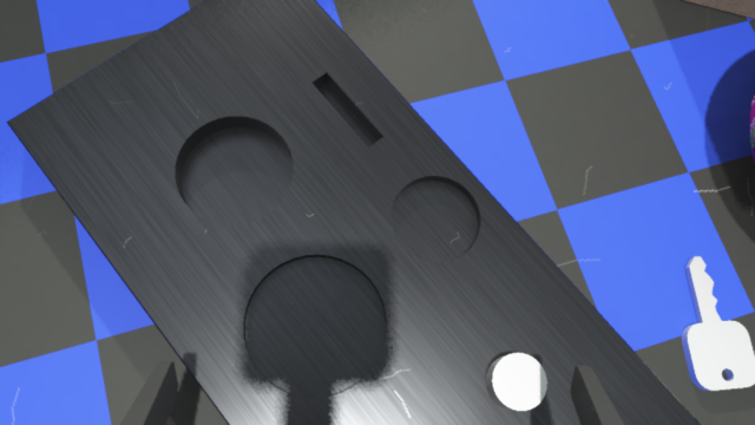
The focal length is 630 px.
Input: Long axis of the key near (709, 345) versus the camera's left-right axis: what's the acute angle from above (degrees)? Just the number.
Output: 85
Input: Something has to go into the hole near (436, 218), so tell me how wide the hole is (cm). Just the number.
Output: 2.8
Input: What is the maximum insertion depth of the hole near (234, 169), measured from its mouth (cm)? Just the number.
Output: 0.8
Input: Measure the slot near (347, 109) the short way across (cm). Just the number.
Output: 0.6
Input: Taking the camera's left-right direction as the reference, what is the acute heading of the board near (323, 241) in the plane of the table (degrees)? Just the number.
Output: 50
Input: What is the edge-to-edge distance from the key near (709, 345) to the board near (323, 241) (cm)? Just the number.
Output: 1.3
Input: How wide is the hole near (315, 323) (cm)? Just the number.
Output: 4.1
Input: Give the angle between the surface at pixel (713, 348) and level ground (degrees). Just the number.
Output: 0
